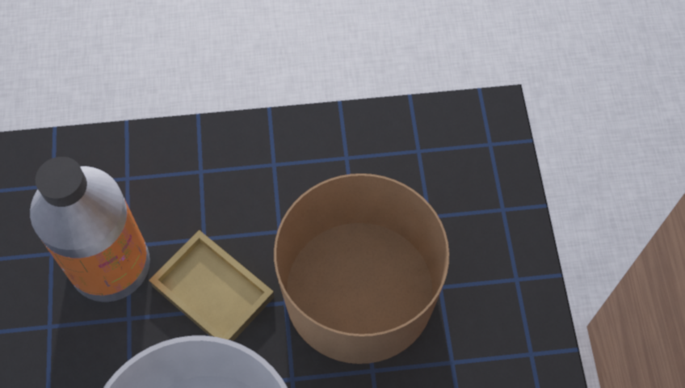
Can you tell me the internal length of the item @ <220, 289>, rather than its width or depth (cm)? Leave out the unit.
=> 6.9
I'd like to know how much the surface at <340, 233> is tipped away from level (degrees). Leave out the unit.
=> 0
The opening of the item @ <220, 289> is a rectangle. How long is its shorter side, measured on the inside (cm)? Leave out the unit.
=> 4.5
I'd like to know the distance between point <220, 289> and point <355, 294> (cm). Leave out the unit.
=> 10.3
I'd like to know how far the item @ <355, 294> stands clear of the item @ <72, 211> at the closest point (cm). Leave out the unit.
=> 10.4
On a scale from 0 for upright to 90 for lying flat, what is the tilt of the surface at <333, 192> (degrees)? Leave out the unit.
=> 2
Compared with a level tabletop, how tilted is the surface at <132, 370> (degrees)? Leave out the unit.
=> 89
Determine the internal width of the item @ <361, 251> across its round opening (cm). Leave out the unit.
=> 11.9
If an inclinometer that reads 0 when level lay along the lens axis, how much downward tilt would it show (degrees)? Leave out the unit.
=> 64
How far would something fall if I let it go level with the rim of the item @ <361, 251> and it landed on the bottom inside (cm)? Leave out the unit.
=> 7.7
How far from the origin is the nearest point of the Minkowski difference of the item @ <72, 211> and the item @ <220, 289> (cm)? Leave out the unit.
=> 0.8
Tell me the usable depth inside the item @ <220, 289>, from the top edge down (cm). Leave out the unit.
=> 0.8
